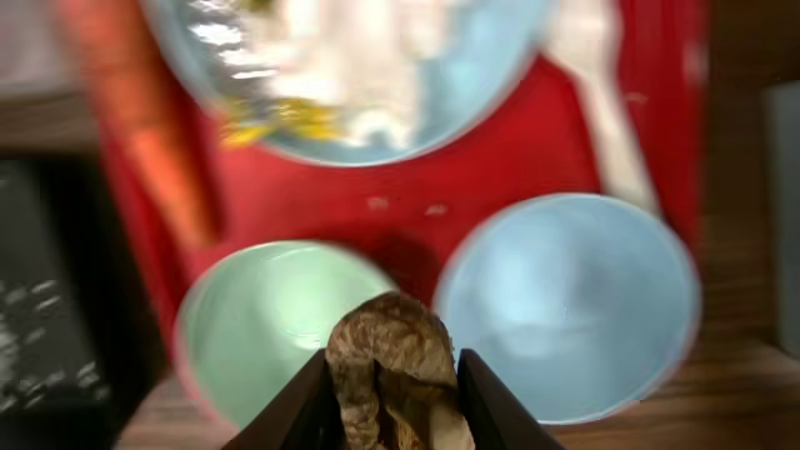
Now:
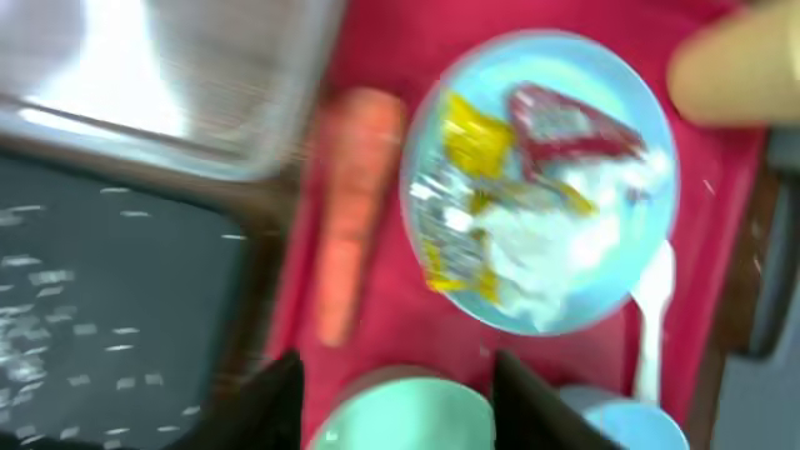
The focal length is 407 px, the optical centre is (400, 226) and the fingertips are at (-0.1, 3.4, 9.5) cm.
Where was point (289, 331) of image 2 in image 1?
[162, 254]
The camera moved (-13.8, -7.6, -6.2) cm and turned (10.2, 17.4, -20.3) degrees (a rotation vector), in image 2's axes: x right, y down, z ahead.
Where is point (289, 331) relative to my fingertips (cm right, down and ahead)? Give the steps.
Match in image 1: (162, 254)
Lens distortion: small
Without the rotation = (162, 254) rotated by (-10.2, -17.4, 20.3) degrees = (-57, 209)
Shift in x = -57 - 289 = -346 px
Pixels from centre = -57 - 400 = -457 px
Depth = (focal length * move right - pixels from centre * move ahead) / shift = (407 * (-13.8) - (-457) * (-6.2)) / (-346) = (-5616.6 - 2833.4) / (-346) = -8450 / (-346) = 24.4 cm
Right of the camera = (x - centre x) * depth / focal length = (289 - 400) * 24.4 / 407 = -6.7 cm
Down from the camera = (y - centre y) * depth / focal length = (331 - 226) * 24.4 / 407 = 6.3 cm
From the fingertips = (right, down, depth) - fingertips = (-6.7, 6.3, 24.4) - (-0.1, 3.4, 9.5) = (-6.6, 2.9, 14.9) cm
Would the fingertips close on that exact spot? no
